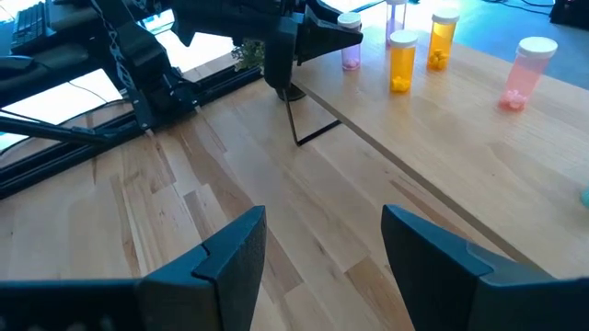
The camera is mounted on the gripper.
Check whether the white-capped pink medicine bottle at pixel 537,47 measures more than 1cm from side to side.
Yes
